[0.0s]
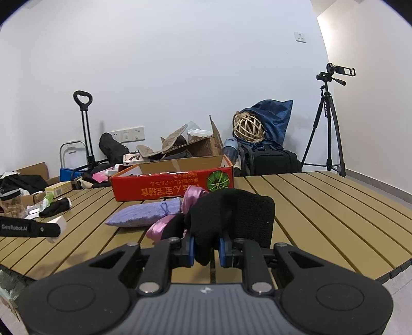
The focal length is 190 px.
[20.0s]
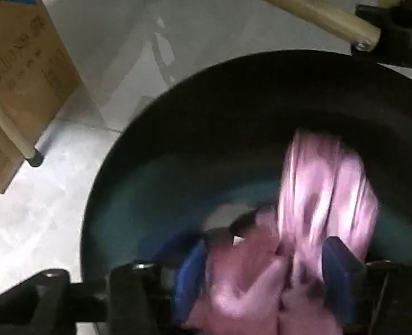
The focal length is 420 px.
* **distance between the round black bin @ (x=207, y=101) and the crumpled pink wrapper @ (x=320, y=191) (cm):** 12
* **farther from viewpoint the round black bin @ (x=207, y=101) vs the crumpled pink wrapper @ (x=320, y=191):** round black bin
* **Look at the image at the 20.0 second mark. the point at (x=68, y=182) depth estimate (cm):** 55
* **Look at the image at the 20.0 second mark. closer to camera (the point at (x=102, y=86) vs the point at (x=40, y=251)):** point at (x=40, y=251)
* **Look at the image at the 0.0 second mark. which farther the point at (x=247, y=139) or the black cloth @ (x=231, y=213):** point at (x=247, y=139)
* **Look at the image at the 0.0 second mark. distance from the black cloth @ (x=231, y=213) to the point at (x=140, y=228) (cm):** 26
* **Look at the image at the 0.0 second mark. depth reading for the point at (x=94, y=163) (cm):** 97
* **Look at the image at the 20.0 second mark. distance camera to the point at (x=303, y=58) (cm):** 24
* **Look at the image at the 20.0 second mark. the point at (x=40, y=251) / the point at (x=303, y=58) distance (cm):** 42
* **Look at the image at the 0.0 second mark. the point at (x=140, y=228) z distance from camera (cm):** 34
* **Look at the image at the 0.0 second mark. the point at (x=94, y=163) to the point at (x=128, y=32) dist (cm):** 103
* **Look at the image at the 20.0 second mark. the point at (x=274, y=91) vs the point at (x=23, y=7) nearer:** point at (x=274, y=91)
